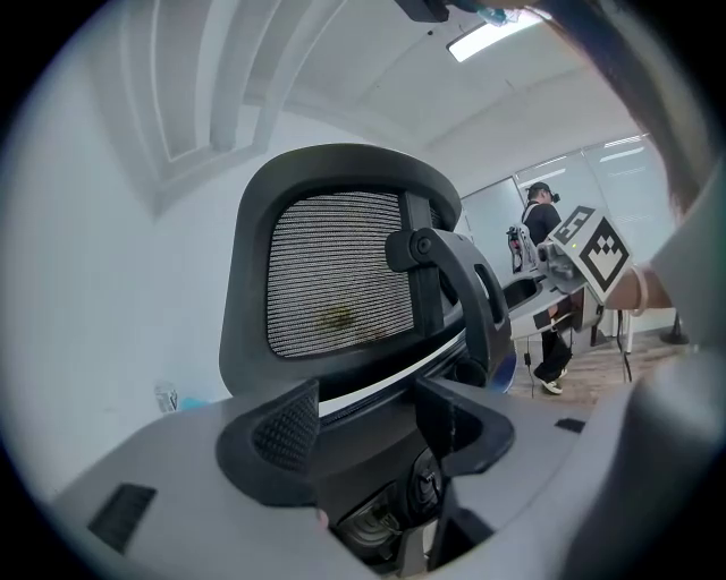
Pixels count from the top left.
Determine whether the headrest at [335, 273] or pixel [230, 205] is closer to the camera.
The headrest at [335, 273]
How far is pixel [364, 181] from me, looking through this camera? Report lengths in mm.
About 106 mm
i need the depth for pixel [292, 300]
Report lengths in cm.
About 10.3 cm
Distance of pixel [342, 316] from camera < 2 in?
No
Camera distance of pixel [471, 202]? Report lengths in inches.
About 87.2 in
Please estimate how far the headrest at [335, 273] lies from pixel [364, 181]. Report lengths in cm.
About 6.7 cm
